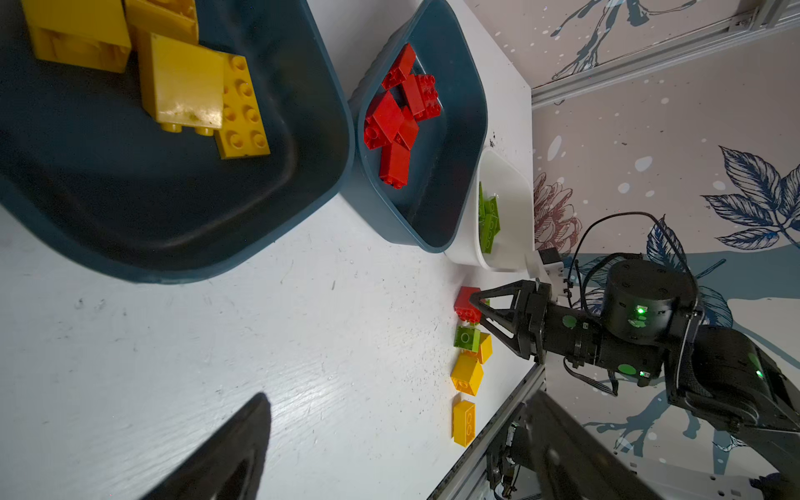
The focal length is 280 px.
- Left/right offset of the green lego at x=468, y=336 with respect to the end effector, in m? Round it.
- Right: 0.11 meters.
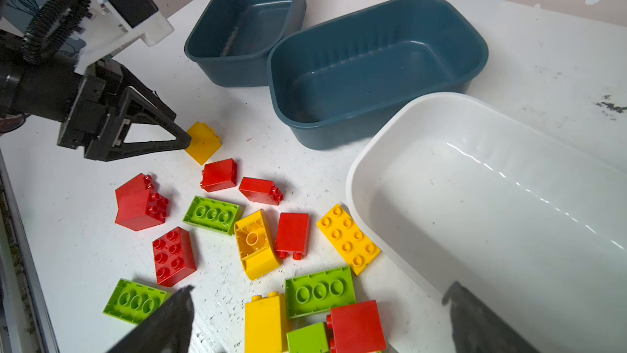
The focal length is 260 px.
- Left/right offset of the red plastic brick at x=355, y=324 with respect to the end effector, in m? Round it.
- Right: 0.03 meters.
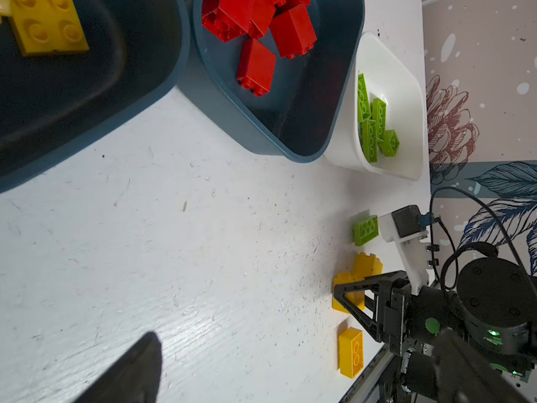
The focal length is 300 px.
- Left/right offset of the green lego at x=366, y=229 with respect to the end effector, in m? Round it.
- Right: 0.11 meters.
